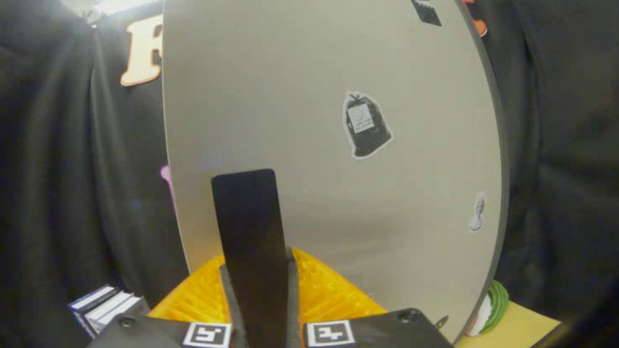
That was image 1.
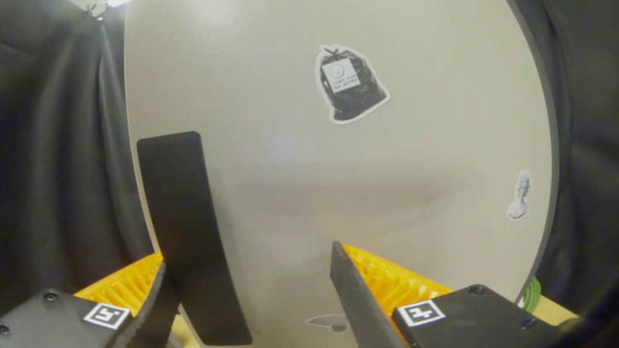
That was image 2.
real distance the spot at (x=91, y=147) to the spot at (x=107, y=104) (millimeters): 167
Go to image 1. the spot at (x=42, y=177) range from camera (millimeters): 461
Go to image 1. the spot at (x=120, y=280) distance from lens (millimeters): 674
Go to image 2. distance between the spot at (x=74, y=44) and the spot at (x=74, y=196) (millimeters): 558
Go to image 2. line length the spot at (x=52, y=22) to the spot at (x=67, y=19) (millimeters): 83
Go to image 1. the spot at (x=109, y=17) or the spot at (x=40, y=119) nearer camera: spot at (x=40, y=119)
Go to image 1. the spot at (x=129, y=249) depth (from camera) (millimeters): 673
